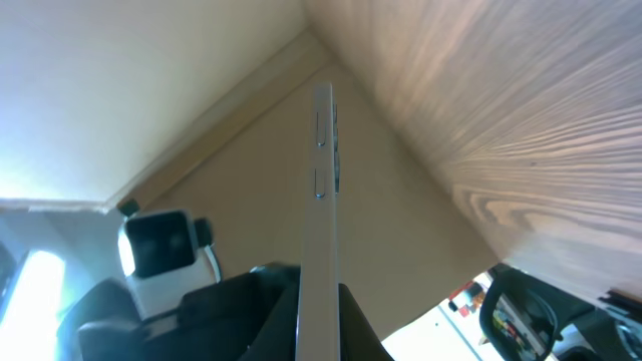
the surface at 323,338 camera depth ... 2.6 inches
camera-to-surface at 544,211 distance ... 16.5 inches
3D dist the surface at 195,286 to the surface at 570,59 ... 12.1 inches
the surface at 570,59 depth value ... 8.9 inches
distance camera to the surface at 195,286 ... 8.8 inches
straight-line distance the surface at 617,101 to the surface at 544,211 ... 9.4 inches
